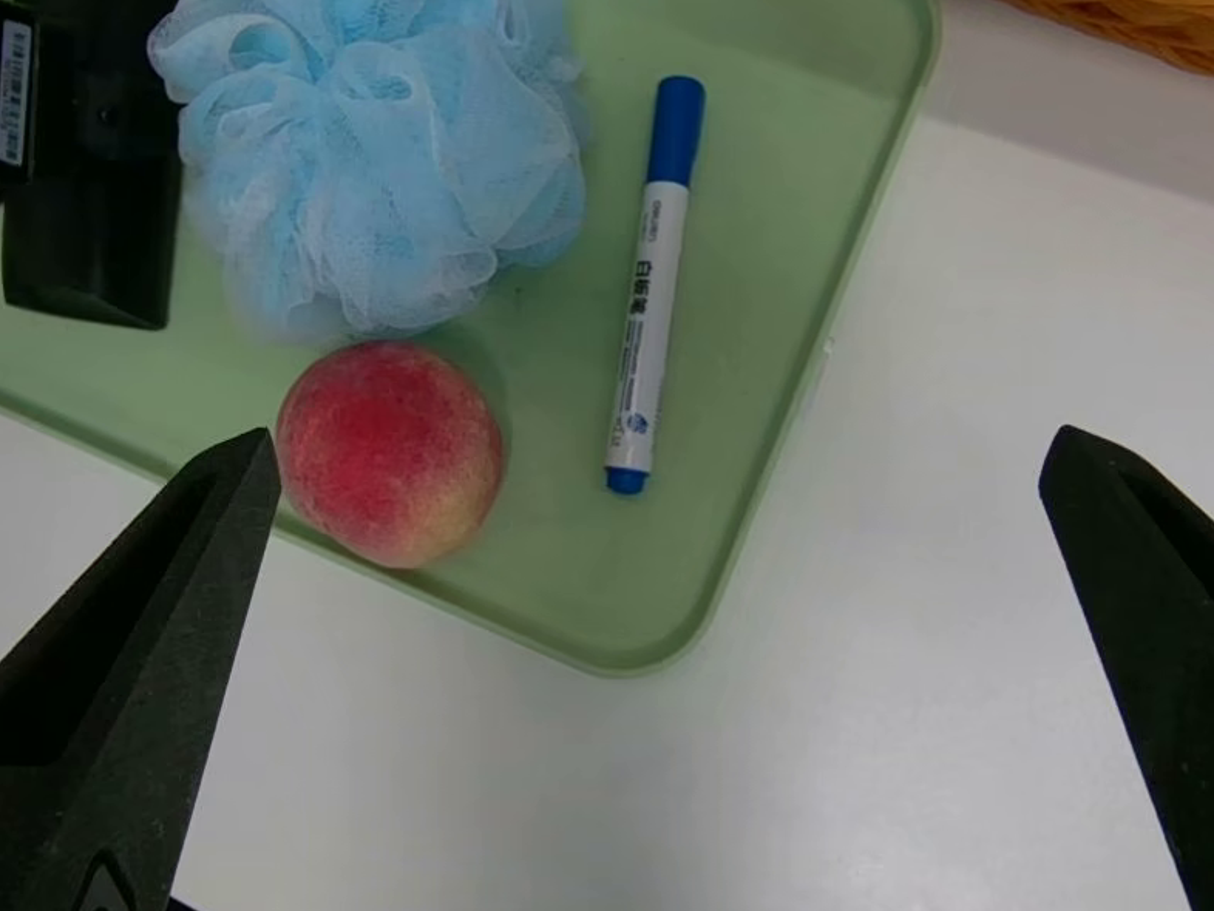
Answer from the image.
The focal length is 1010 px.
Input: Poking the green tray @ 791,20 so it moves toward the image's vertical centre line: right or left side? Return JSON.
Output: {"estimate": "right"}
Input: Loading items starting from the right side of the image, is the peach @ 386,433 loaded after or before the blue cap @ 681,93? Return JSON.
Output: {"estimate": "after"}
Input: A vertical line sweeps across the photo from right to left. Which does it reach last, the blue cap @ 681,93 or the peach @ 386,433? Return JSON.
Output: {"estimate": "the peach"}
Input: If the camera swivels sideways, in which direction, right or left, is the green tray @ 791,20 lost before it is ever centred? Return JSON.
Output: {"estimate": "left"}
